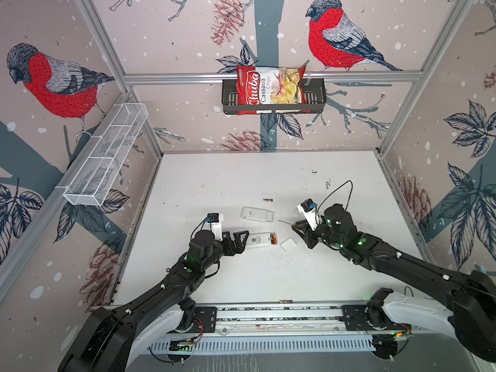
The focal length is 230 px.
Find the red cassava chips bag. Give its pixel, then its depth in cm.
(256, 85), 88.3 cm
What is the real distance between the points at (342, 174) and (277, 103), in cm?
49.5
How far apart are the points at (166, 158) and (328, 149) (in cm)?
87.2
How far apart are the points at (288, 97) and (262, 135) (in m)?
0.352
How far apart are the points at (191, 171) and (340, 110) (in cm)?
77.5
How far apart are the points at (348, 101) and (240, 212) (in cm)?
70.0
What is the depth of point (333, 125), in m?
1.177
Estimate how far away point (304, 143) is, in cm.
125.3
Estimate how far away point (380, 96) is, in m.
1.048
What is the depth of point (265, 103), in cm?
89.6
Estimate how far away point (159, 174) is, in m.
1.160
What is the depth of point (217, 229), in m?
0.766
